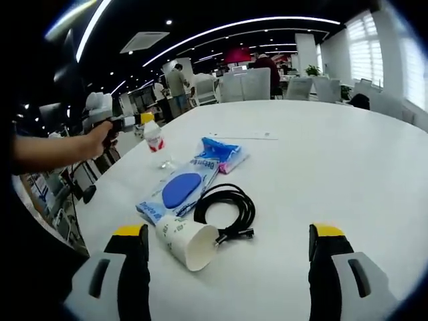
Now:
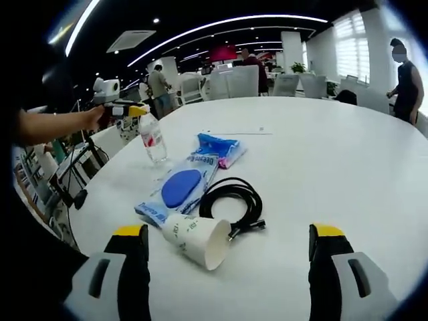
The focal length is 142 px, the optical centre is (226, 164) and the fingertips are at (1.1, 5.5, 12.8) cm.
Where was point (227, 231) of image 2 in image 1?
[214, 236]
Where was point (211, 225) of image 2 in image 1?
[196, 230]
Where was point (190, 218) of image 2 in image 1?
[179, 220]
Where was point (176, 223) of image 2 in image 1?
[167, 223]
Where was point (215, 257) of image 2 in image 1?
[198, 259]
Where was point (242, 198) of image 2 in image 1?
[235, 204]
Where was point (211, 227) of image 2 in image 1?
[195, 231]
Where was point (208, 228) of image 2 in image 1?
[193, 232]
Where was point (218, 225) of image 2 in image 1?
[201, 230]
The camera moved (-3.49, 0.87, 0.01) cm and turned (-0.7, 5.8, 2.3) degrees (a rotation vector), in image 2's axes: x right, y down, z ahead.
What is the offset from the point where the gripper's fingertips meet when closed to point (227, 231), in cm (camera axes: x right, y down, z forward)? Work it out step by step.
Match in image 1: (214, 236)
Lens distortion: small
Corrected for the turn = (214, 236) rotated by (0.7, -5.8, -2.3) degrees = (202, 235)
Shift in x = 202 − 227 = -25 px
Pixels from centre = 202 − 226 = -24 px
Depth = (focal length × move right − pixels from centre × move ahead) / shift = (142 × (-3.49) − (-24) × 0.01) / (-25) = (-495.58 − (-0.24)) / (-25) = -495.34 / (-25) = 19.8 cm
Right of the camera ≈ 0.2 cm
Down from the camera ≈ 10.1 cm
Offset = (right, down, depth) − fingertips = (0.2, 10.1, 19.8) − (1.1, 5.5, 12.8) = (-0.9, 4.6, 7.0) cm
Is that point where the fingertips would close? no
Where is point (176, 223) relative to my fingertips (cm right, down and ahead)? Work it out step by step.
Match in image 1: (167, 223)
Lens distortion: too large to triangulate
Estimated depth ≈ 18.0 cm
Right of the camera ≈ -7.0 cm
Down from the camera ≈ 8.3 cm
Offset = (right, down, depth) − fingertips = (-7.0, 8.3, 18.0) − (1.1, 5.5, 12.8) = (-8.1, 2.8, 5.2) cm
Is that point where the fingertips would close? no
